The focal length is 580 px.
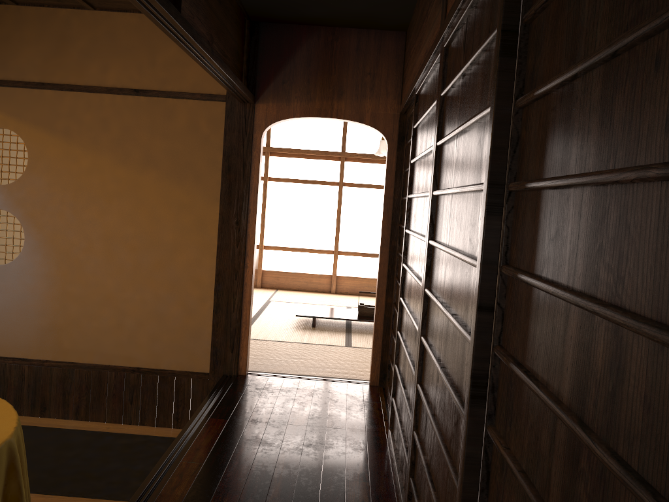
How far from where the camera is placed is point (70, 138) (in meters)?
4.25

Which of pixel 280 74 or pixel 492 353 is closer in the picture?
pixel 492 353

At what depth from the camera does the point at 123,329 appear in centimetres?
431

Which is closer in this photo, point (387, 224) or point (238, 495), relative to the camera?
point (238, 495)

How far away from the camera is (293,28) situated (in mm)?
4169

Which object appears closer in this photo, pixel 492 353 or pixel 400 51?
pixel 492 353

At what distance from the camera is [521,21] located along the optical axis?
133 centimetres

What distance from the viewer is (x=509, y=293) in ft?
4.37

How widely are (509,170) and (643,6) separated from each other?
1.90ft

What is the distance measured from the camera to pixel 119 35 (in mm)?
4204

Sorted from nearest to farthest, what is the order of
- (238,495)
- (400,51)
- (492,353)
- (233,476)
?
1. (492,353)
2. (238,495)
3. (233,476)
4. (400,51)

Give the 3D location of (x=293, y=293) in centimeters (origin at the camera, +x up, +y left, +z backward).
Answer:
(-84, 58, -828)

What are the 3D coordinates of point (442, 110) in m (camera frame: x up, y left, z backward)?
(0.48, -0.42, -2.26)

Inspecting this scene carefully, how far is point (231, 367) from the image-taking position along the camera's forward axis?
4300 mm

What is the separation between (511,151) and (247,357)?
3.33 metres

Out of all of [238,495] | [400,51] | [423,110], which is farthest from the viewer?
[400,51]

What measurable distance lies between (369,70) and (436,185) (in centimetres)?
214

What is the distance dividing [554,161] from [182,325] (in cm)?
365

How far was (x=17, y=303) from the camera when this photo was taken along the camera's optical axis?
4.33 m

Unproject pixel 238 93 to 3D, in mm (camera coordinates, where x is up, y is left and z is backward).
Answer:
(934, 634, -3837)

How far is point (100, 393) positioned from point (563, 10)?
4.22 meters

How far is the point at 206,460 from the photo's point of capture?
290 cm

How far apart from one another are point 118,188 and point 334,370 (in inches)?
85.0
